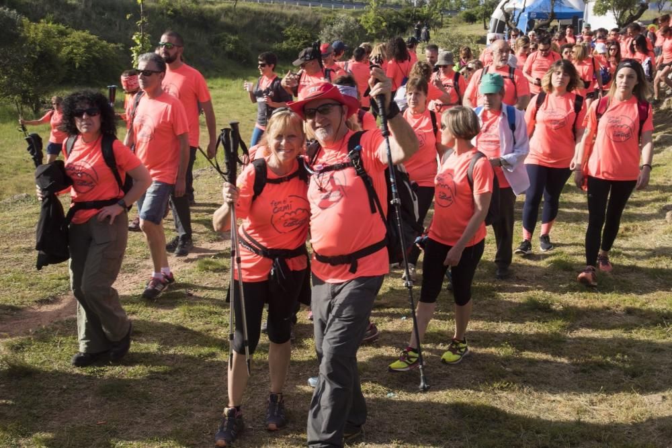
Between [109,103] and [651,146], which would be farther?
[651,146]

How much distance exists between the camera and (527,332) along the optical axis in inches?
227

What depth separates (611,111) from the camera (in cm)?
644

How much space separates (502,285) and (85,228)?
4144 mm

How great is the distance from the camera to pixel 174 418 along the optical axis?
4.46 m

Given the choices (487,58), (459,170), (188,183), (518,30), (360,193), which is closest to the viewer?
(360,193)

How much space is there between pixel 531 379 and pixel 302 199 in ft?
7.77

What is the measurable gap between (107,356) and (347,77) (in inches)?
114

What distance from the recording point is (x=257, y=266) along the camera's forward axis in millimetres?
3969

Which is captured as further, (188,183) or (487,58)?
(487,58)

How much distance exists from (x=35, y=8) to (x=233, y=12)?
15563 mm

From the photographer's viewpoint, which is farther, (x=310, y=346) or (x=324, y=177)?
(x=310, y=346)

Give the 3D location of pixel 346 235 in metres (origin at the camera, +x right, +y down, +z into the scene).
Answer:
(0.06, 0.06, 3.67)

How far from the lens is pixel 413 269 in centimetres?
696

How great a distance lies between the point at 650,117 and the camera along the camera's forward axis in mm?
6379

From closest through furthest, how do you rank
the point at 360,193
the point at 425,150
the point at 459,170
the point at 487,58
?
1. the point at 360,193
2. the point at 459,170
3. the point at 425,150
4. the point at 487,58

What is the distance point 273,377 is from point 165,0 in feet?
124

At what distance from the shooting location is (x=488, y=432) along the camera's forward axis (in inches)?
167

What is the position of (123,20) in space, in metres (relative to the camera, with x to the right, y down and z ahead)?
(-12.06, -11.58, 37.44)

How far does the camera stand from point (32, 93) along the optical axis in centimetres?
2073

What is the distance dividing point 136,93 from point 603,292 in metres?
5.82

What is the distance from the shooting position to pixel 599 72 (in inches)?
479

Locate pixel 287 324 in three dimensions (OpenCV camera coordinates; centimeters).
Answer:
(-31, 63, 413)
